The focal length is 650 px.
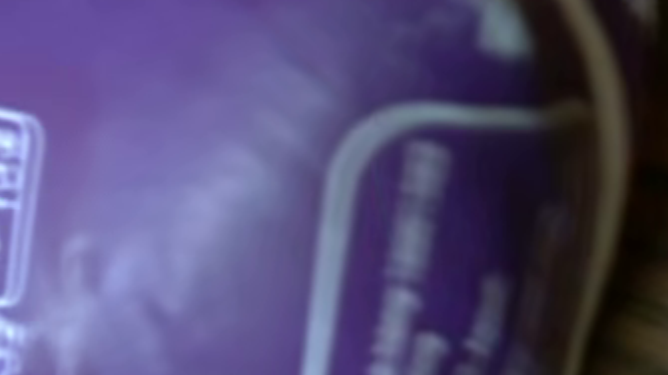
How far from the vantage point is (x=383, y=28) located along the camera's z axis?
0.053m

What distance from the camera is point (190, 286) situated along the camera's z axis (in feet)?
0.180

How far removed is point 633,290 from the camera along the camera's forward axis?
0.073 metres

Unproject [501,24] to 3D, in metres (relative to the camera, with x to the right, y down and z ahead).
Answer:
(0.013, -0.013, 0.054)

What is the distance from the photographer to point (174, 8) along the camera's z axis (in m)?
0.055

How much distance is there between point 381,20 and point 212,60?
0.014 meters

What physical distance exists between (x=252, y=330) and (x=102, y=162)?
0.066ft

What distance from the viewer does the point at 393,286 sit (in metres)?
0.056

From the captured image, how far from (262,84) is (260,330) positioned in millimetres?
21

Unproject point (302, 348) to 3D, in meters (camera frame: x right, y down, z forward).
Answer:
(-0.003, 0.014, 0.056)

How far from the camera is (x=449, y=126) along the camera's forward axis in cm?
5.3

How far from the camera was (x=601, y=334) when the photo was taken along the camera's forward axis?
0.076m

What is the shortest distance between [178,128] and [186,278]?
1.3 cm

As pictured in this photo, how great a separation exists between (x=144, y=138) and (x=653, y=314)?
0.056m

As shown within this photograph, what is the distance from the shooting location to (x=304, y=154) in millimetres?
53

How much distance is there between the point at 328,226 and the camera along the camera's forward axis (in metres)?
0.054

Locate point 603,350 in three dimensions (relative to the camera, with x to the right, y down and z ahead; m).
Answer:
(0.030, 0.018, 0.077)
